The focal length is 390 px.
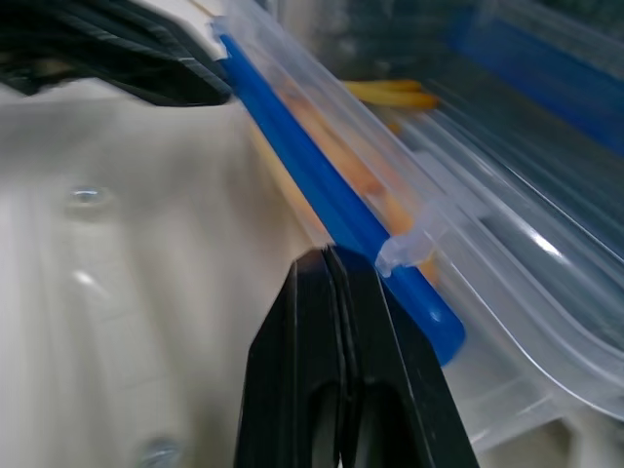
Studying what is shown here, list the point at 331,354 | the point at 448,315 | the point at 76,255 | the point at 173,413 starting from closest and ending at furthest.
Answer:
the point at 331,354 < the point at 448,315 < the point at 173,413 < the point at 76,255

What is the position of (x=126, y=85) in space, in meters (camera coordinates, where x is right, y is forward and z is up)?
(-0.060, 0.126, 0.049)

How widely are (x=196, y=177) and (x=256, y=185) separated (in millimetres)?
35

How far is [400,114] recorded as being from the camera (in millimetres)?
249

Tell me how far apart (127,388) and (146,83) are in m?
0.10

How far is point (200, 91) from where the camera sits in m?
0.13

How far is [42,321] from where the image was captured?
0.478ft

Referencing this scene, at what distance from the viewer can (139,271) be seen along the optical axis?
0.17 metres

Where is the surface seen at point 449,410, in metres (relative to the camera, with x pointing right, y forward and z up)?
(0.021, 0.057, -0.026)

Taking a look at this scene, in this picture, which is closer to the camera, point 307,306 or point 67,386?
point 307,306

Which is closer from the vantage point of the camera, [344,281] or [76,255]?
[344,281]

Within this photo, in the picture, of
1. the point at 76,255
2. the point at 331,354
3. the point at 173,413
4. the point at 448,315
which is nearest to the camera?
the point at 331,354

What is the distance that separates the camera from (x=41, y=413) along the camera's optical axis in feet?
0.41

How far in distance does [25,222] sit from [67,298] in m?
0.05

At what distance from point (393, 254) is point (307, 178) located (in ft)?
0.13

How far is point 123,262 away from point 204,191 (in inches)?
2.43

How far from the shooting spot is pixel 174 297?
163 mm

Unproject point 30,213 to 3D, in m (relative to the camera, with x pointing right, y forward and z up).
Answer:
(-0.133, 0.183, 0.010)

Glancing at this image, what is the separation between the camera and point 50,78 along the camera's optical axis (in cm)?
13.3

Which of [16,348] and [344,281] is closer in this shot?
[344,281]

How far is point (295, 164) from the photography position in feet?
0.40

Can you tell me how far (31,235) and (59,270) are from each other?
0.03 metres

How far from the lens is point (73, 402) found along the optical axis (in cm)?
12.8
